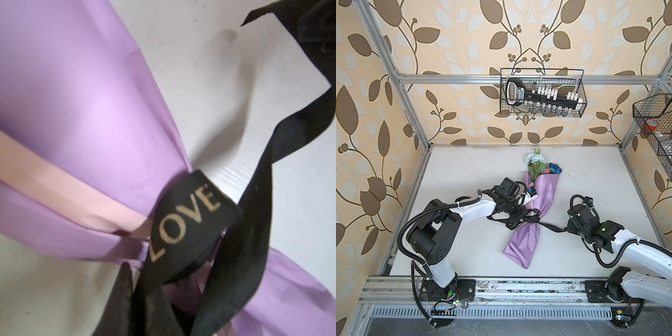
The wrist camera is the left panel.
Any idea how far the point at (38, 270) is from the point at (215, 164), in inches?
About 6.5 inches.
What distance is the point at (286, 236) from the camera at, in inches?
About 7.5 inches.
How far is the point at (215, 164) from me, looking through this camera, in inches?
About 7.2 inches.
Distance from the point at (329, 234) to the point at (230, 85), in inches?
About 6.5 inches.
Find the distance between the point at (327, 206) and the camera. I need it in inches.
About 8.3 inches.
